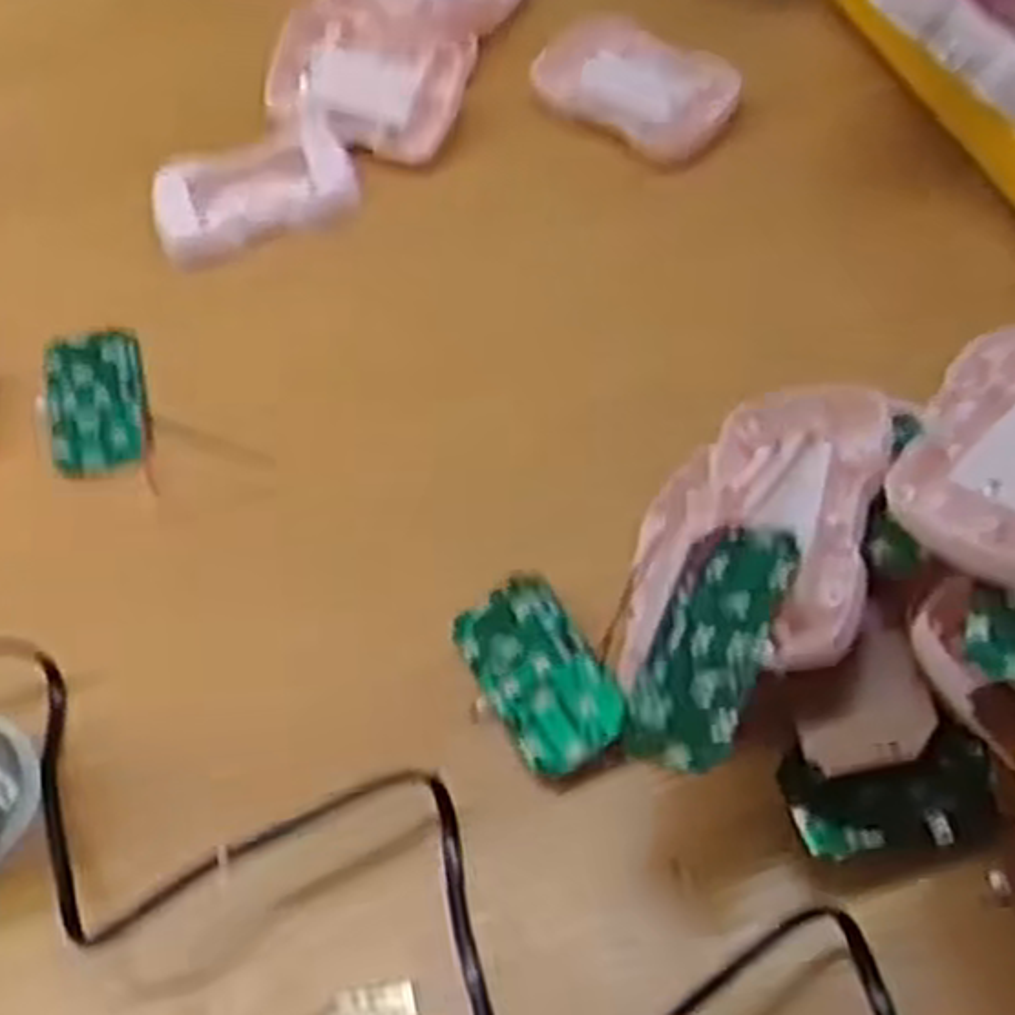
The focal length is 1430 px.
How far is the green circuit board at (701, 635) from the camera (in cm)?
40.4
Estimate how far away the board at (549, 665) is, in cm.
46.9
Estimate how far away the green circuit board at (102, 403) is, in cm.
56.7
